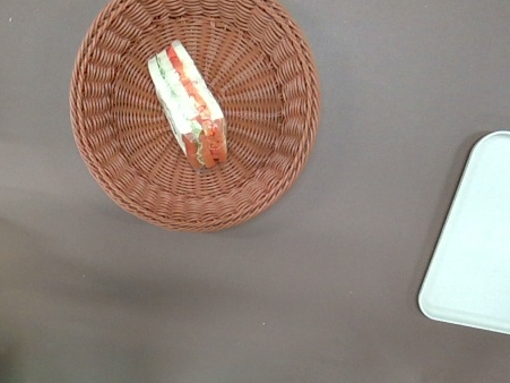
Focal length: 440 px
the sandwich at (192, 110) maximum length: 146 mm
the sandwich at (192, 110) width (real): 51 mm
larger camera distance the reddish-brown wicker basket at (250, 52) or the sandwich at (192, 110): the reddish-brown wicker basket
